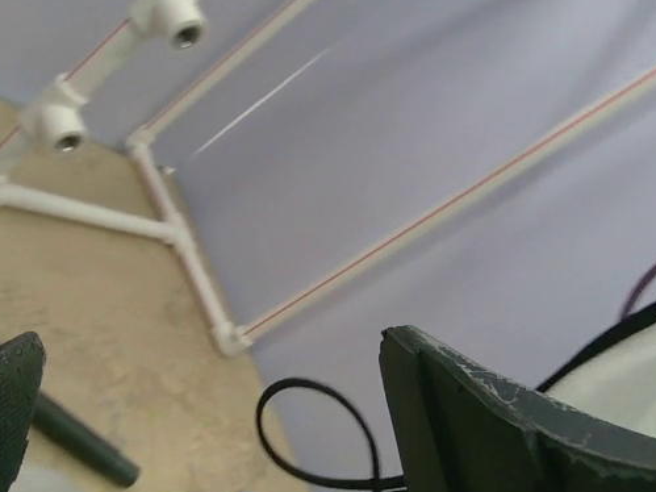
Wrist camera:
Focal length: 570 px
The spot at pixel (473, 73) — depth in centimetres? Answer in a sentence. Looking through the camera, the spot at pixel (473, 73) is about 87.7 cm away.
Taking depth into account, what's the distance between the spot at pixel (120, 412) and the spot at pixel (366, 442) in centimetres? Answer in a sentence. The Euclidean distance from the spot at pixel (120, 412) to the spot at pixel (366, 442) measures 39.8 cm.
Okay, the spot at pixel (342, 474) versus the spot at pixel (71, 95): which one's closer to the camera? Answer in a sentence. Out of the spot at pixel (342, 474) and the spot at pixel (71, 95), closest to the camera is the spot at pixel (71, 95).
